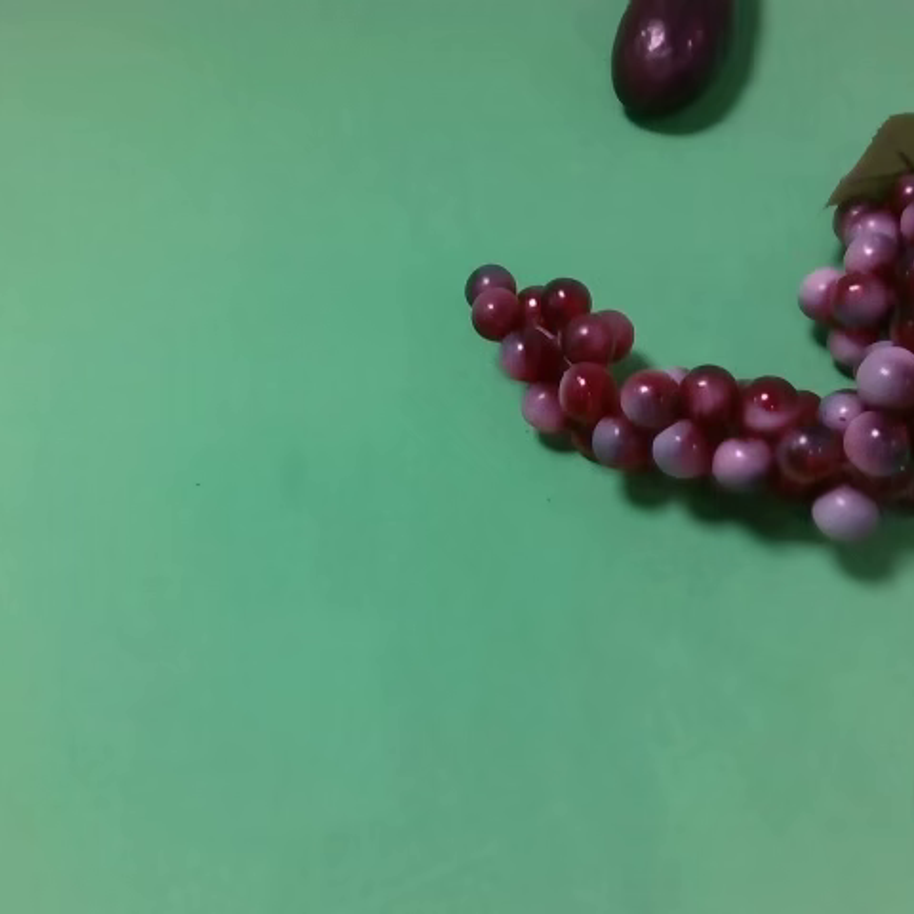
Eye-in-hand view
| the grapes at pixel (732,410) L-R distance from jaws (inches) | 3.7 to the right |
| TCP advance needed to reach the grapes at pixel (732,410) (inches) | 8.3 |
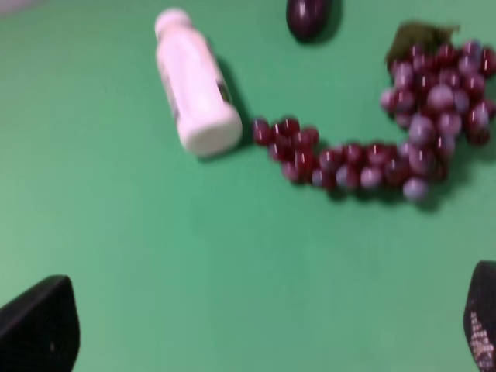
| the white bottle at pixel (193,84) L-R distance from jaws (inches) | 1.9 to the left |
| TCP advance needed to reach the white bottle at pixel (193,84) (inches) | 10.7 |
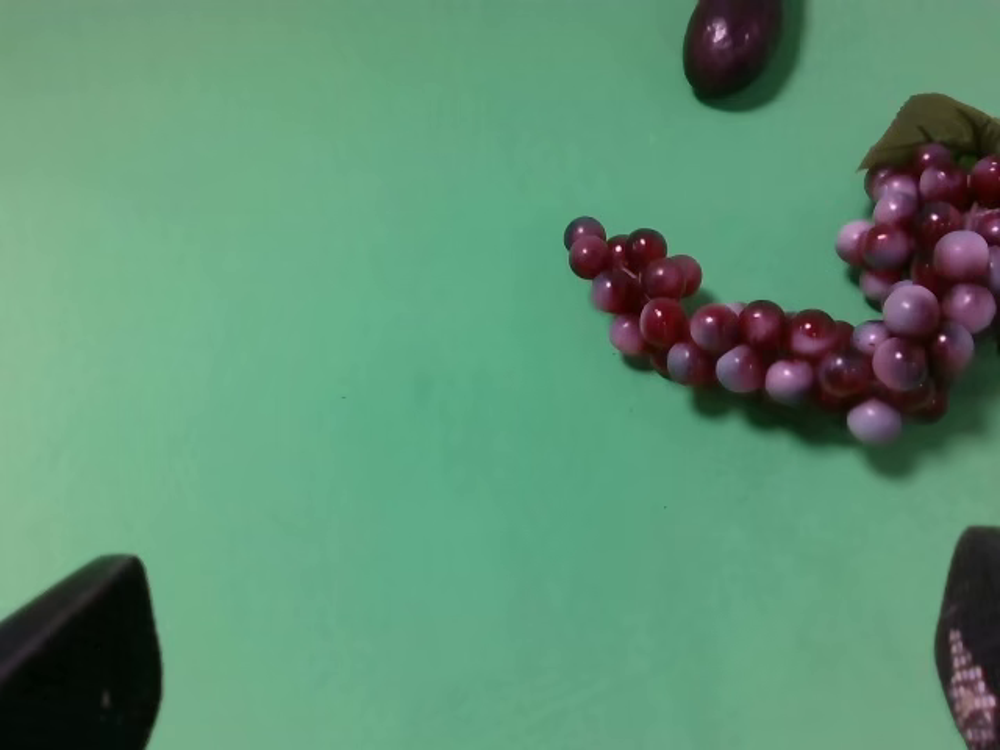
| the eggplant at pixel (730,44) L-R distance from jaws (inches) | 3.8 to the right |
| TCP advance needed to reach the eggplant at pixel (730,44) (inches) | 13.6 |
